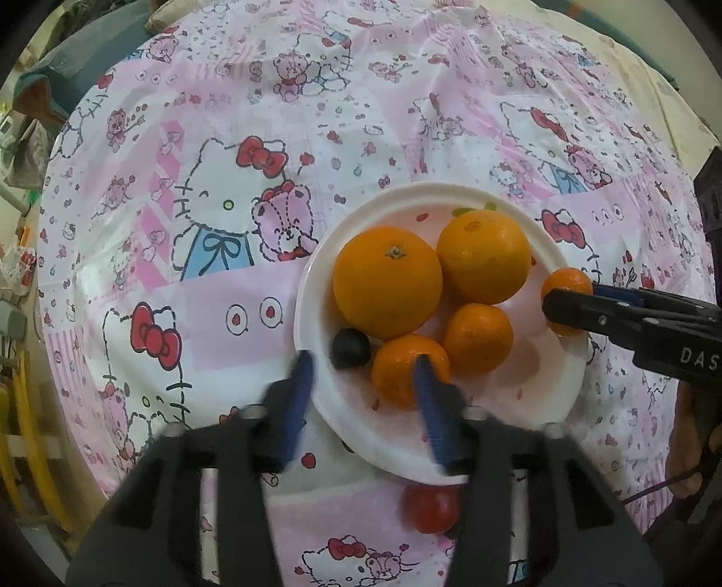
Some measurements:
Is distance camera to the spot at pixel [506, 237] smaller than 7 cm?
no

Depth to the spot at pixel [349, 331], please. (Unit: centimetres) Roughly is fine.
15 cm

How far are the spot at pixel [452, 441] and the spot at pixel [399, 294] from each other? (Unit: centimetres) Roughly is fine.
8 cm

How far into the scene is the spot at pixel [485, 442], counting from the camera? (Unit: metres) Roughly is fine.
0.06 m

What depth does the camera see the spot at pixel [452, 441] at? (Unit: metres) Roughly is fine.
0.07 m

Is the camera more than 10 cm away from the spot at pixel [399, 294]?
yes

